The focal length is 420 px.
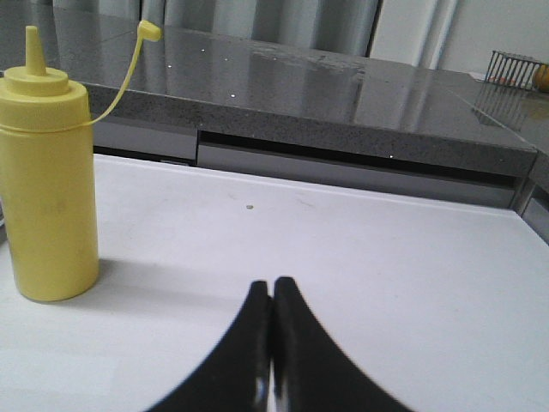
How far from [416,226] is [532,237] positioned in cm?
15.8

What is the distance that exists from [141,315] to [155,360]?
0.046m

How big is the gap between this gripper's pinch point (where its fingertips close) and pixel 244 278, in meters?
0.284

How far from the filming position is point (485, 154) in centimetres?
56.3

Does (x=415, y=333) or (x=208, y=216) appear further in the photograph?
(x=208, y=216)

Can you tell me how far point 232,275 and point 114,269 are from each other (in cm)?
10.5

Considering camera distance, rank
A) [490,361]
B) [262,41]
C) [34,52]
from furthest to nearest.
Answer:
[262,41]
[490,361]
[34,52]

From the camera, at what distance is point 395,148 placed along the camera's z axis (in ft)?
1.835

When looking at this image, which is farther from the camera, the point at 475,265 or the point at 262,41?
the point at 262,41

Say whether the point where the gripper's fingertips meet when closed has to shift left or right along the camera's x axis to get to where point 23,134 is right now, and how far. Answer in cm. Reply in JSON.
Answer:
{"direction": "left", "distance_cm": 15.8}

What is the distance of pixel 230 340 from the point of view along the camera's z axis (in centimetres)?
8.2

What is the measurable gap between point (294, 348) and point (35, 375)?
0.886 ft

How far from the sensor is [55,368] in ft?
0.937

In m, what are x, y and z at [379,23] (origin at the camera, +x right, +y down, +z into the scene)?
(0.270, -0.432, 1.067)

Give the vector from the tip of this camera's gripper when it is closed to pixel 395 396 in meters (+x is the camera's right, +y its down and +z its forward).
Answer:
(0.086, 0.111, 0.188)

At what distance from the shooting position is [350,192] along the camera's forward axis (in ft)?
1.928

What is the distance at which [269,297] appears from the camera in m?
0.101

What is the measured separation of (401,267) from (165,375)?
10.42 inches

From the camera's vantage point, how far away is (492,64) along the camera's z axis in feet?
3.503

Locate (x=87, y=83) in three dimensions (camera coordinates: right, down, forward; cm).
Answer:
(-23.0, -14.1, 53.4)

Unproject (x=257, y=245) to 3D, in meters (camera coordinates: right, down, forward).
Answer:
(-0.015, 0.052, 0.446)

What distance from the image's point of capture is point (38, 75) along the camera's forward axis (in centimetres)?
27.3

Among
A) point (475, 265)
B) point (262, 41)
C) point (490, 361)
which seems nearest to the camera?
point (490, 361)

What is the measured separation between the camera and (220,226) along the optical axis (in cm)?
46.9

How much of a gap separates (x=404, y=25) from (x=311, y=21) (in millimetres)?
232

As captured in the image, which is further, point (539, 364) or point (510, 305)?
point (510, 305)

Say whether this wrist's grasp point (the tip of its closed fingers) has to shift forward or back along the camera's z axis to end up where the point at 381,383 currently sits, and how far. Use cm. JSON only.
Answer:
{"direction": "forward", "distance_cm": 19.7}
